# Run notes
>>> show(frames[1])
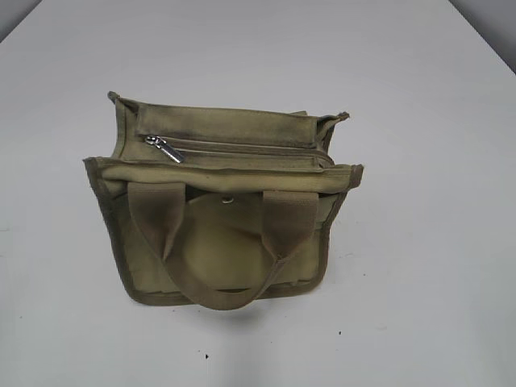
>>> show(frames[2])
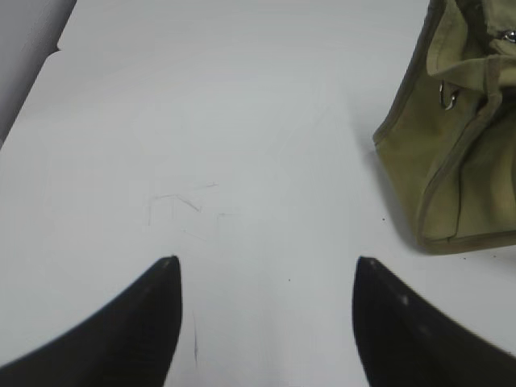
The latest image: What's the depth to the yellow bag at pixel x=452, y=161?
About 27.4 cm.

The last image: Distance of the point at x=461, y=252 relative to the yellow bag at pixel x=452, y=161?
About 10.1 cm.

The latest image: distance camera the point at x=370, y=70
About 52.5 cm.

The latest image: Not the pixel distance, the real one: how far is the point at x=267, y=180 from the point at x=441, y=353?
About 33.0 cm.

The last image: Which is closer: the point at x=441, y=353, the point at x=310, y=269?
The point at x=441, y=353.

